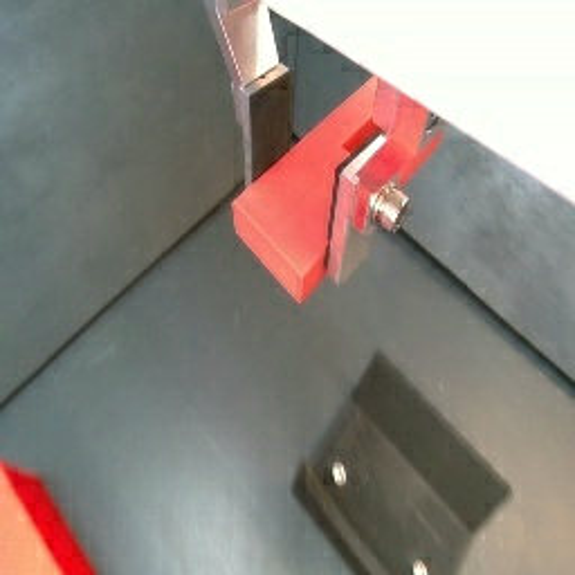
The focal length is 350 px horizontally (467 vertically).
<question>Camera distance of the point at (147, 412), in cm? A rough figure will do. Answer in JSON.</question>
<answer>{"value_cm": 30}</answer>
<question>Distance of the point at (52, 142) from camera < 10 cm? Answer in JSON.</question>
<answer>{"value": false}</answer>
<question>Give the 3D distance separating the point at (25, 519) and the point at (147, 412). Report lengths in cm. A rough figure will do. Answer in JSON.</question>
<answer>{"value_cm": 10}</answer>
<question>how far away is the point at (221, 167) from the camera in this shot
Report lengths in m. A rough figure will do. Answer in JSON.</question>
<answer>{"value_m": 0.38}</answer>
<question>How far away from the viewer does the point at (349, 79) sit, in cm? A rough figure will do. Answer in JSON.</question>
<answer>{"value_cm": 39}</answer>
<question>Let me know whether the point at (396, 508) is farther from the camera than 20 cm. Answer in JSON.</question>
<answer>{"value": true}</answer>
